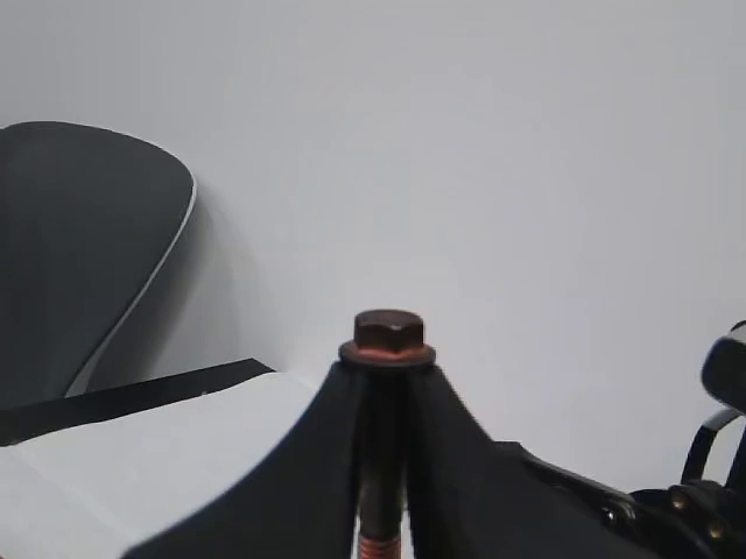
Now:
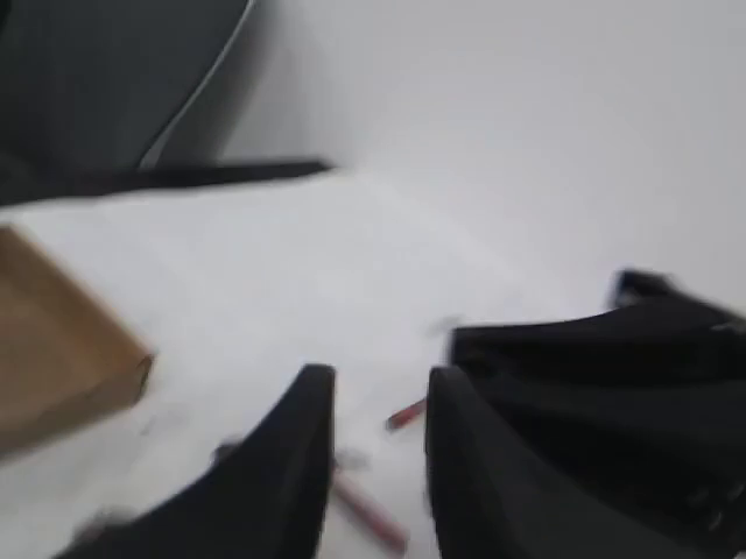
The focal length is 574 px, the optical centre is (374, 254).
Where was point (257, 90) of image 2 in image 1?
[187, 301]
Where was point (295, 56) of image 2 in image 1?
[222, 267]
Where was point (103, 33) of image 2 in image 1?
[35, 268]
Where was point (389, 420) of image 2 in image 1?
out of view
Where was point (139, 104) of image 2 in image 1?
[69, 330]
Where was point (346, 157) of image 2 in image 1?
[277, 354]
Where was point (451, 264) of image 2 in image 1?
hidden
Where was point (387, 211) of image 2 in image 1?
hidden
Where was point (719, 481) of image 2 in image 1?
out of view
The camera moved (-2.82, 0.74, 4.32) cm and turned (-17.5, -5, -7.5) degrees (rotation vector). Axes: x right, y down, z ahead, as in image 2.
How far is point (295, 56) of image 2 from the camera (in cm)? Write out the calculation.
Match in image 1: (222, 267)
Lens distortion: small
Corrected for the turn = (222, 267) rotated by (17.5, 5, 7.5) degrees = (280, 71)
Parallax in x = 280 − 295 = -15 px
Pixels from centre = 280 − 374 = -94 px
Depth = (focal length × move right − pixels from centre × move ahead) ÷ parallax = (574 × (-2.82) − (-94) × 4.32) ÷ (-15) = (-1618.68 − (-406.08)) ÷ (-15) = -1212.6 ÷ (-15) = 80.8 cm
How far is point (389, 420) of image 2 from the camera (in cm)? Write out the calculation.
Match in image 1: out of view, so can't triangulate
Depth ≈ 40.4 cm
